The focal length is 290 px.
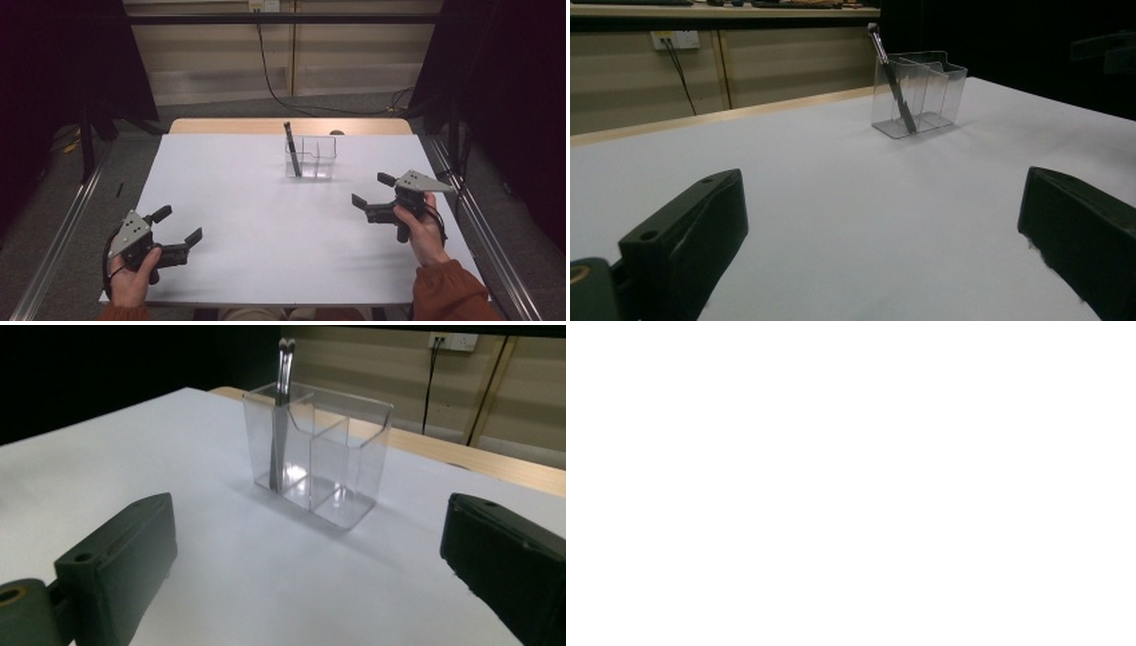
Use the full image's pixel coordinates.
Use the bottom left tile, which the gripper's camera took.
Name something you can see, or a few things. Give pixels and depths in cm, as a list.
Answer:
- holder [319, 459]: 24.1 cm

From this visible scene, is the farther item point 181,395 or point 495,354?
point 495,354

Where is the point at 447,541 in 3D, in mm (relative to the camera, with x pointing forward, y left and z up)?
(91, -52, -18)

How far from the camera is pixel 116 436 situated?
1.476 feet

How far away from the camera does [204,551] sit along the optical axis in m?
0.25

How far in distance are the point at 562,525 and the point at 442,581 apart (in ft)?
0.46

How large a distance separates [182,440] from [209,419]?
7.9cm

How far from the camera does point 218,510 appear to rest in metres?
0.29

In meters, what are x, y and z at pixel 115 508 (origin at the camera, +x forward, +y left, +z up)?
(0.304, 0.176, -0.026)

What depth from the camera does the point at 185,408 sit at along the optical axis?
536mm

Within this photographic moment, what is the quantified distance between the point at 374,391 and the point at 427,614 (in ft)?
4.67

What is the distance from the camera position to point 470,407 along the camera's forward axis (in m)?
1.24

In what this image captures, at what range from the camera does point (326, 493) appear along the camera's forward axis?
0.26 m

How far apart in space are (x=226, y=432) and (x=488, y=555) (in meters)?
0.41

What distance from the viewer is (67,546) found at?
0.26 meters

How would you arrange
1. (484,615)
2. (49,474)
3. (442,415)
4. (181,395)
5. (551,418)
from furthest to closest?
(442,415), (551,418), (181,395), (49,474), (484,615)

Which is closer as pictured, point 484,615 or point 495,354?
point 484,615

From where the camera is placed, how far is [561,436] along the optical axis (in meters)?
1.09
